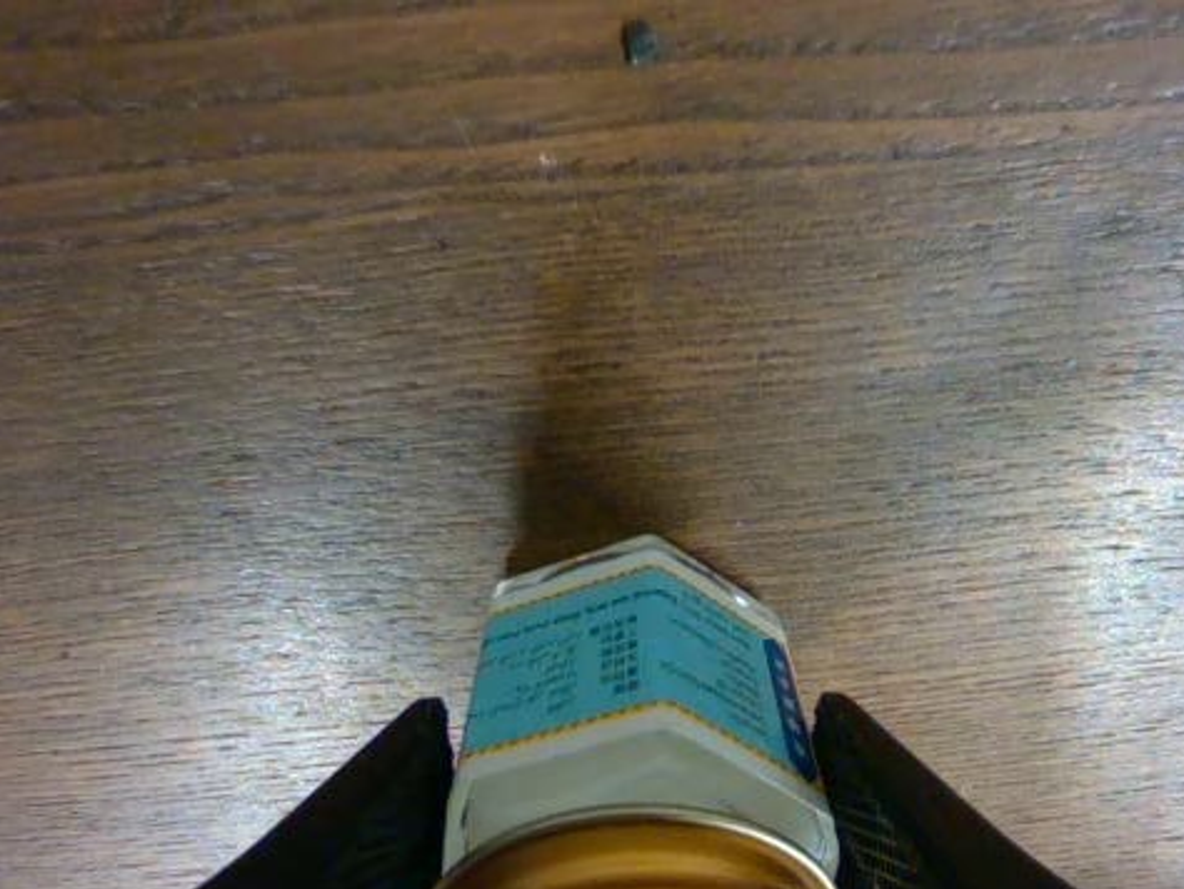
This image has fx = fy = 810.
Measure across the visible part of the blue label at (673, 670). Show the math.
Physical span ≈ 3.6 cm
Endpoints: (482, 657), (793, 679)
Span in pixels = √((793 - 482)² + (679 - 657)²) = 312 px
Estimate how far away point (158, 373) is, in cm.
9.8
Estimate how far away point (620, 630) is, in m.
0.09
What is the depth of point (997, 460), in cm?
10.5
